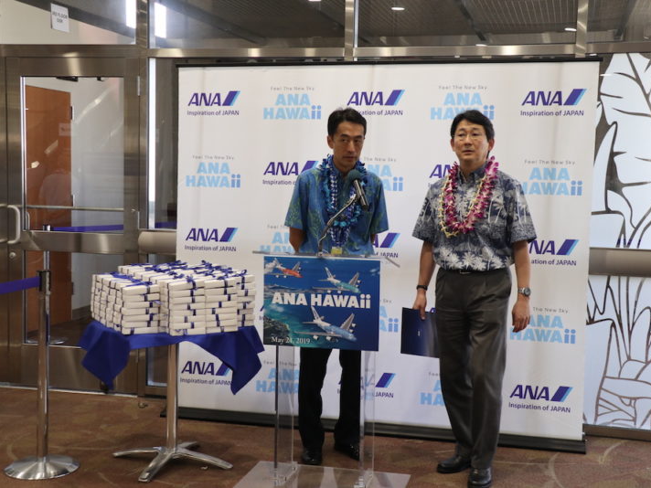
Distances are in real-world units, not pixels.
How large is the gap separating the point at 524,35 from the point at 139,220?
271cm

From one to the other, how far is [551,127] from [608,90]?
1.61ft

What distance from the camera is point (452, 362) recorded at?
368 cm

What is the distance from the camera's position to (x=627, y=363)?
4359 mm

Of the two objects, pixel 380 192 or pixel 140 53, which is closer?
pixel 380 192

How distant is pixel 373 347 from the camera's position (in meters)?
3.23

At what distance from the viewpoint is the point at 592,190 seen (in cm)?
425

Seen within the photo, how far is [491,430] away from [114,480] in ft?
6.02

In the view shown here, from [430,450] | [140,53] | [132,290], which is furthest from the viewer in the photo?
[140,53]

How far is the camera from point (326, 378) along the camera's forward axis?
4438 millimetres

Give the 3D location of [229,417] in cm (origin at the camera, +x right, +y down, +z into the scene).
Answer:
(-59, 106, 455)

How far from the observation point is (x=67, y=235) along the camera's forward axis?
16.7ft

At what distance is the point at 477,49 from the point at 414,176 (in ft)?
2.81

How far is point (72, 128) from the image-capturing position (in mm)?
5098

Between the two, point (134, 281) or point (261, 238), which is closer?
point (134, 281)

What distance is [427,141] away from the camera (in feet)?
14.0

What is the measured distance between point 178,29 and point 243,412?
251 cm

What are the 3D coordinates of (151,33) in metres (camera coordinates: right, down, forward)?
(-1.14, -1.38, 4.86)

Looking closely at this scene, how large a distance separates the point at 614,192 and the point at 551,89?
2.45 feet

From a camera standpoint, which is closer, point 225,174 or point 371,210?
point 371,210

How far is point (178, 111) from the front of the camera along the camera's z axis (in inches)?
182

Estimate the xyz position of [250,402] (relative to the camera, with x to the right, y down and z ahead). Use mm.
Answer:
(-458, 976, 4557)

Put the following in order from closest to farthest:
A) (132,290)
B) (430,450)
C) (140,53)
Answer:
1. (132,290)
2. (430,450)
3. (140,53)
